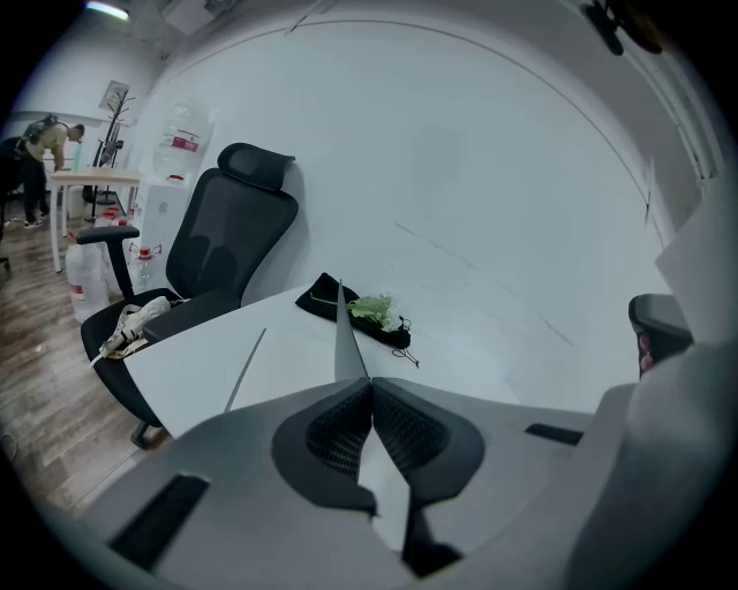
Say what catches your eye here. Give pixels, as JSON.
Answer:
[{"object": "cover", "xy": [344, 347]}]

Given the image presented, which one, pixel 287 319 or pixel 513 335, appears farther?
pixel 513 335

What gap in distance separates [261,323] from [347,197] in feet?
1.661

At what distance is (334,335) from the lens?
0.390 m

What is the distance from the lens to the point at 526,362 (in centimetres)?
59.4

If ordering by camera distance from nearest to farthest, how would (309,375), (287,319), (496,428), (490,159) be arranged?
(496,428), (309,375), (287,319), (490,159)

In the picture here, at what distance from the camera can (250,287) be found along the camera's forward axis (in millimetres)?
724

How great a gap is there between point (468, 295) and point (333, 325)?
479 millimetres

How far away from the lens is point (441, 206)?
53.2 centimetres

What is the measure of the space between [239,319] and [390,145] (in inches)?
27.60

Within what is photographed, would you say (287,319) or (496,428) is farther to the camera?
(287,319)

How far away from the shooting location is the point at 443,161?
19.43 inches

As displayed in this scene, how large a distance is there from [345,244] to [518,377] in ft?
3.130

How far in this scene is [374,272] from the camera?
24.36 inches

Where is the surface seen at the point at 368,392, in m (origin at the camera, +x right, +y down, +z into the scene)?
(-0.002, 0.059, 0.097)

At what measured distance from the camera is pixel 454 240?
0.550m

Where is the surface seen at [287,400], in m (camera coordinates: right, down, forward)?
(-0.040, 0.051, 0.071)

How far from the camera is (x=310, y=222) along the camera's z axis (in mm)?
616
